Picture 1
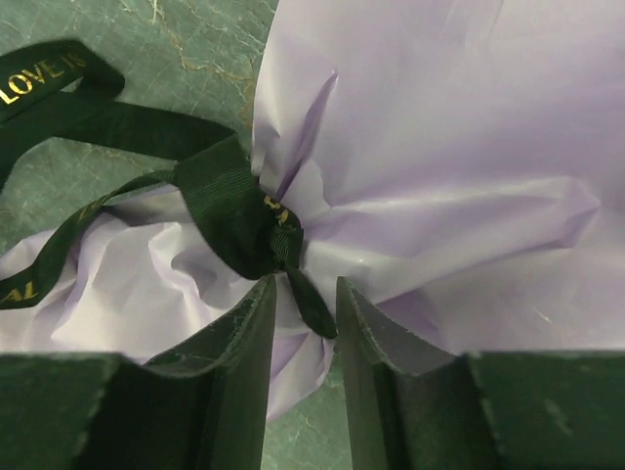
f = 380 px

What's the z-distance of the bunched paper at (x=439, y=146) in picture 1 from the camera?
It's 14.4 cm away.
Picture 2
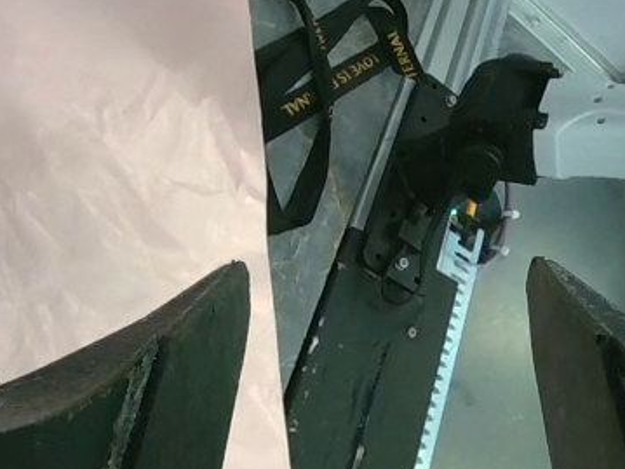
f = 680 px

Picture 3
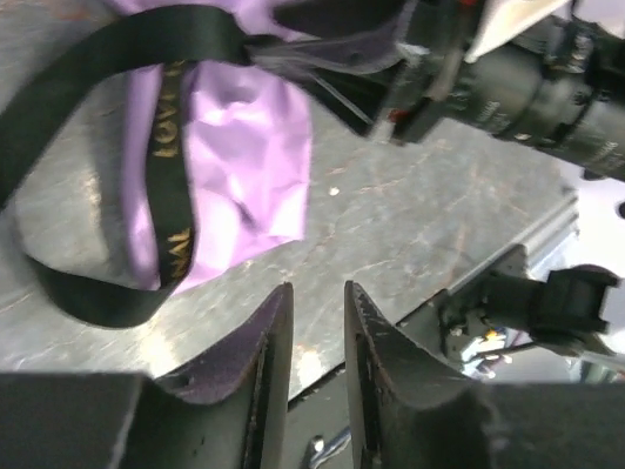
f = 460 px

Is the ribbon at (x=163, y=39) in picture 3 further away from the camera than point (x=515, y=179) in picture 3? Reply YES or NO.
NO
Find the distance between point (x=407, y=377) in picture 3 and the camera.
Around 7.5 cm.
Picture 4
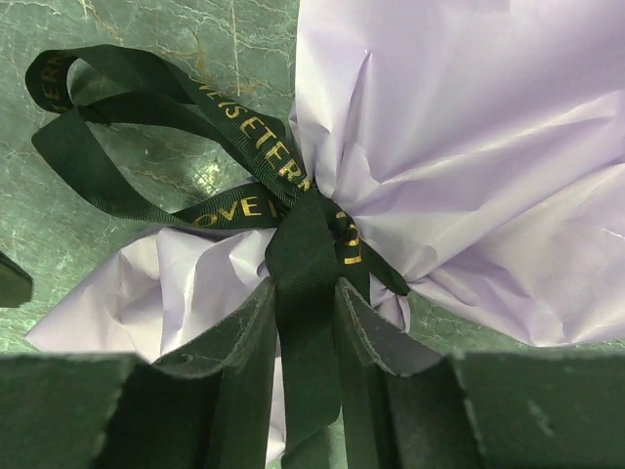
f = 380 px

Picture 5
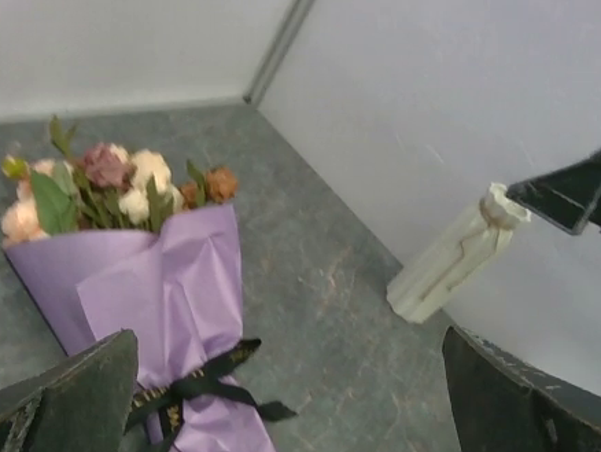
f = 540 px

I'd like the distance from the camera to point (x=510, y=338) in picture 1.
Point (x=510, y=338) in picture 1 sits about 16.1 cm away.
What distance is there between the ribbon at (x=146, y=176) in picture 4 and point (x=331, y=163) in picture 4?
About 10.8 cm apart.
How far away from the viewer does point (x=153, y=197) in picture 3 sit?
Point (x=153, y=197) in picture 3 sits about 24.5 cm away.
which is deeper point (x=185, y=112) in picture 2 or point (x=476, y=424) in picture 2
It would be point (x=476, y=424) in picture 2.
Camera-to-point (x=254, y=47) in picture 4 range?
That's 20.1 cm.
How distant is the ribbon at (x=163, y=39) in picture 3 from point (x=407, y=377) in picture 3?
~20.6 cm
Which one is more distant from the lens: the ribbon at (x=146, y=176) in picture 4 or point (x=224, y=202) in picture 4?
It's the ribbon at (x=146, y=176) in picture 4.
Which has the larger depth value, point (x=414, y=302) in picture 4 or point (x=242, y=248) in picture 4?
It would be point (x=414, y=302) in picture 4.
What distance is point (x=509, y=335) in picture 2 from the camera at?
Its depth is about 59.4 cm.
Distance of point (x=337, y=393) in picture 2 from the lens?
Around 49.5 cm.
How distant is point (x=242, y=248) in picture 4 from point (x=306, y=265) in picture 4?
It's about 2.6 cm.
